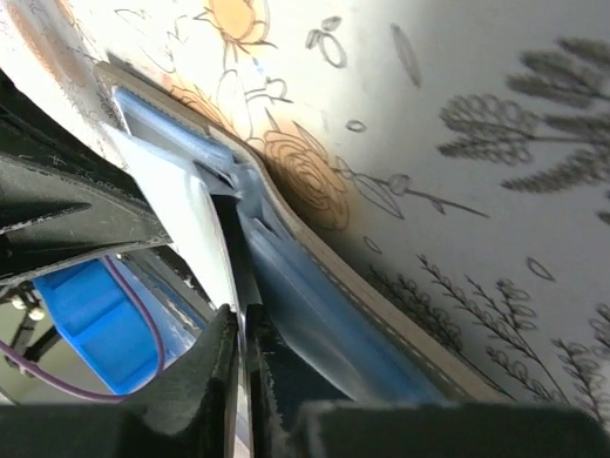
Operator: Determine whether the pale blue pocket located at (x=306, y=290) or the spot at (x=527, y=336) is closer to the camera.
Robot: the spot at (x=527, y=336)
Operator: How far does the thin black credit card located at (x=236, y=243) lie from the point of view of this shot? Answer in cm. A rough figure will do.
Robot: ~14 cm
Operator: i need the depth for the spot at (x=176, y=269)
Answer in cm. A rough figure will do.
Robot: ~32 cm
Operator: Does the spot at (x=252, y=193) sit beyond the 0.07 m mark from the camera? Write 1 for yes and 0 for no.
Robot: 1
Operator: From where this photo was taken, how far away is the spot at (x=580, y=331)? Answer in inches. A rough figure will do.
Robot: ~3 in
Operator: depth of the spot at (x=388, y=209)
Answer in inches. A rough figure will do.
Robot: ~4 in
